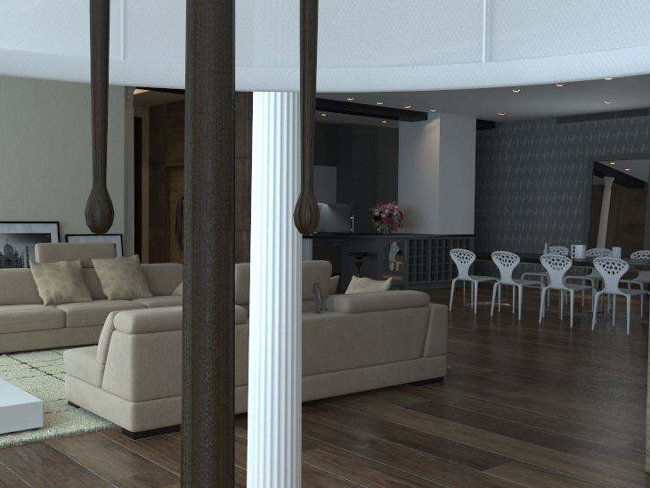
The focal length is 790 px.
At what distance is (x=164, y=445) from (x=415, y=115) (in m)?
9.89

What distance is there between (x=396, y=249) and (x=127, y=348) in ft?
28.7

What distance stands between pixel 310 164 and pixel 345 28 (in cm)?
36

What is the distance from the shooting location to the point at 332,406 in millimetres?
5196

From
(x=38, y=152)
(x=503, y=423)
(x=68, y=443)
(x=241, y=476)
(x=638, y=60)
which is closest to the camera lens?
(x=638, y=60)

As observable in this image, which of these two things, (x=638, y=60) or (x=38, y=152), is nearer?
(x=638, y=60)

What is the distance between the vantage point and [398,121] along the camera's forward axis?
48.0 feet

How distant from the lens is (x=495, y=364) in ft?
22.0

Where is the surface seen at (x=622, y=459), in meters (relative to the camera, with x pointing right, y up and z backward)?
(1.56, -1.13, -4.10)

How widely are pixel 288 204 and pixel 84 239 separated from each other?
7.40m

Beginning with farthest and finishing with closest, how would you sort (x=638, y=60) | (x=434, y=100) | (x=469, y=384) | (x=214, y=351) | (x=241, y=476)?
(x=434, y=100)
(x=469, y=384)
(x=241, y=476)
(x=638, y=60)
(x=214, y=351)

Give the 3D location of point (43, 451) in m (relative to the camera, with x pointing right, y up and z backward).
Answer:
(-1.48, -1.09, -4.19)

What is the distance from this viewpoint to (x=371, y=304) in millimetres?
5452

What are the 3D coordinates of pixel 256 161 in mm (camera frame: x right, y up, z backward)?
(-224, 272, -2611)

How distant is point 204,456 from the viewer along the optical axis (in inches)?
10.0

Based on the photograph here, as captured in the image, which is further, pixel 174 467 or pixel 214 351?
pixel 174 467

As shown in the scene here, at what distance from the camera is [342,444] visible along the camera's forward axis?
14.2 feet

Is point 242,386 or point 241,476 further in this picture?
point 242,386

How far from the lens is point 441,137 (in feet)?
43.7

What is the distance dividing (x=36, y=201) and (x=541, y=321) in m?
6.11

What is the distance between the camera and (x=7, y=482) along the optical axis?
3.71 metres

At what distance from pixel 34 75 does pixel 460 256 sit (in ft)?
32.6

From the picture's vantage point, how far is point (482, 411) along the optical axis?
5080 mm
